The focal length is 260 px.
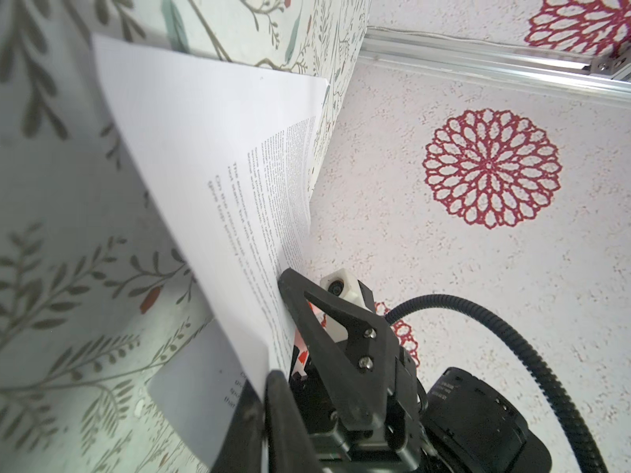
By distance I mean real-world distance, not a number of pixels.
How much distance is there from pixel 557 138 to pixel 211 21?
0.62 meters

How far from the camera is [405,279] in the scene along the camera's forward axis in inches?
18.66

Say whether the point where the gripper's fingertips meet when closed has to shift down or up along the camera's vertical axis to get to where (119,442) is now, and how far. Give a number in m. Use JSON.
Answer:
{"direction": "down", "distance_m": 0.029}

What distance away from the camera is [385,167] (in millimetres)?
514

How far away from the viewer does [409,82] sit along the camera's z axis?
54.5 cm

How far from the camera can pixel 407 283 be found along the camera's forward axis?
47.3 centimetres

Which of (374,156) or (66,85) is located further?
(374,156)

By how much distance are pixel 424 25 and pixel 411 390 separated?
57.4cm

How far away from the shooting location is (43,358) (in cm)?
5.3

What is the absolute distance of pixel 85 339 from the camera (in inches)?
2.53

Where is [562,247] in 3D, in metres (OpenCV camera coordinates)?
(0.372, 0.016, 0.486)

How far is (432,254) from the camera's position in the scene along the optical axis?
0.48 m

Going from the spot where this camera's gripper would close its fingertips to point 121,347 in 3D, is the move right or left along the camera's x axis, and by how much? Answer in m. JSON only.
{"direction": "left", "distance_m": 0.048}

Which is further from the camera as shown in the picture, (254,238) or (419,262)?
(419,262)

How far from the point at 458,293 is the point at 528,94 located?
352mm

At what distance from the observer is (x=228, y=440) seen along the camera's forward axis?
61 millimetres

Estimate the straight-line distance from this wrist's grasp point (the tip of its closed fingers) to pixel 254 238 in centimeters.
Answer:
6.0

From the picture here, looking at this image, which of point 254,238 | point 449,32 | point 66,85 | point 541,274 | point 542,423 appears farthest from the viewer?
point 449,32

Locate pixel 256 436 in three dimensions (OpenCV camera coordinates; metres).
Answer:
(-0.015, 0.046, 0.063)

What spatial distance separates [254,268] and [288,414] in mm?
68

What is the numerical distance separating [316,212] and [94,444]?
438mm

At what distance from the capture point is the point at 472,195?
19.83 inches

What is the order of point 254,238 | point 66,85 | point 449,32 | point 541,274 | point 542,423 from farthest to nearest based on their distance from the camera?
point 449,32
point 541,274
point 542,423
point 254,238
point 66,85

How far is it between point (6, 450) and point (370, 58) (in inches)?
25.56

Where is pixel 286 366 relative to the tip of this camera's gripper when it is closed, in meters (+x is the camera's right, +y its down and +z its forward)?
(0.001, 0.015, 0.047)

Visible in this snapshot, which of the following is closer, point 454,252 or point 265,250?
point 265,250

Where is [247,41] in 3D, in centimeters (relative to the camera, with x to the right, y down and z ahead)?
(-2.8, -7.5, 10.5)
